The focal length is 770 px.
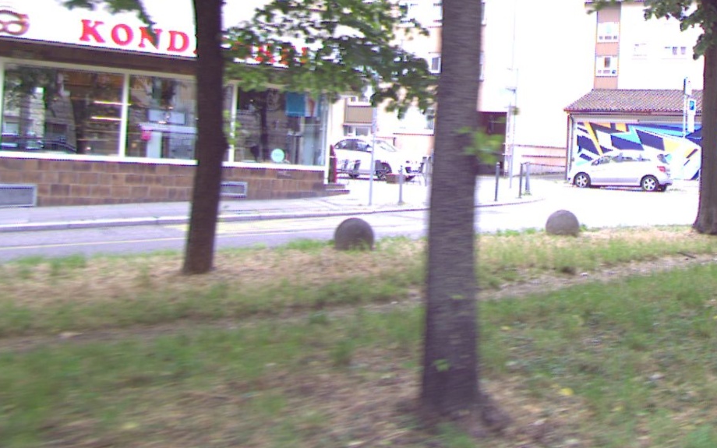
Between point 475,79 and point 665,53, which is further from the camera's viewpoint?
point 665,53

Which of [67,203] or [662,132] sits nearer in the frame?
[67,203]

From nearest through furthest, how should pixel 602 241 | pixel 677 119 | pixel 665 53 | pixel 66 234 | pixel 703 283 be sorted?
1. pixel 703 283
2. pixel 602 241
3. pixel 66 234
4. pixel 677 119
5. pixel 665 53

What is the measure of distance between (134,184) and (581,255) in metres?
11.7

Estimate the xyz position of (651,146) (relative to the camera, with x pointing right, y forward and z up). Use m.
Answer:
(13.37, 33.52, 3.32)

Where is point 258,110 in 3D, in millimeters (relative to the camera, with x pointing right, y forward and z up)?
(-2831, 22774, 3188)

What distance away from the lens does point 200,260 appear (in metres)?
7.71

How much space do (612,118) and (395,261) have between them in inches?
1158

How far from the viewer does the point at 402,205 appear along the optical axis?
17.1m

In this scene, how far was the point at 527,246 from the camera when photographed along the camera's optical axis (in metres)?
8.69

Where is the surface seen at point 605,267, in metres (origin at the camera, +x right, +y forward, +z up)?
(2.60, 7.88, -0.45)

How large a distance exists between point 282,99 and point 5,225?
6.50 m

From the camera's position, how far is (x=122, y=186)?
1728 cm

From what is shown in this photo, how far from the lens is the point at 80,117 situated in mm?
21137

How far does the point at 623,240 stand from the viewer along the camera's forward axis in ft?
29.6

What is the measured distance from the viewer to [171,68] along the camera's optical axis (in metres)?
17.3

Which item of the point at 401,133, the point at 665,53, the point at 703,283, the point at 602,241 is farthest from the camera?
the point at 665,53

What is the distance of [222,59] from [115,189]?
10.6 m

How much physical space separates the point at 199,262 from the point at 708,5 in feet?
24.1

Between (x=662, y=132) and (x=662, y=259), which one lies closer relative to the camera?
(x=662, y=259)

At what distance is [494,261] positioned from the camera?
7875mm

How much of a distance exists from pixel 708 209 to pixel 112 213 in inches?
419

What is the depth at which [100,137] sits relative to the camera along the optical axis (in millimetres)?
17345
